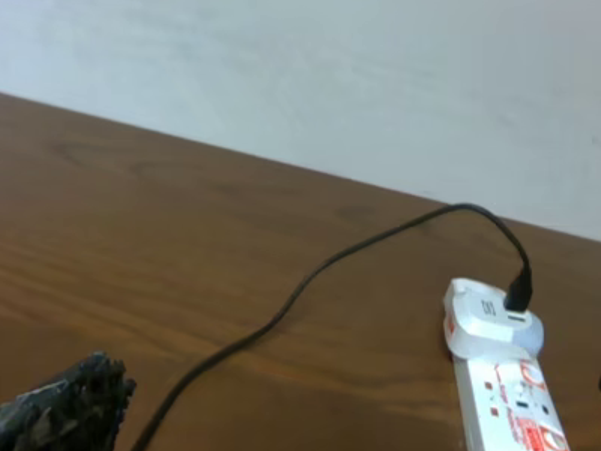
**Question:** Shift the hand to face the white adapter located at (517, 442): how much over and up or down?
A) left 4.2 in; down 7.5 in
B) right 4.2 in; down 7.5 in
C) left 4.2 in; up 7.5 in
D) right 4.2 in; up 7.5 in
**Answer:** B

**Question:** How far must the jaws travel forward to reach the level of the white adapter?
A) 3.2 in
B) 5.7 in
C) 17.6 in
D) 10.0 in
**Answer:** B

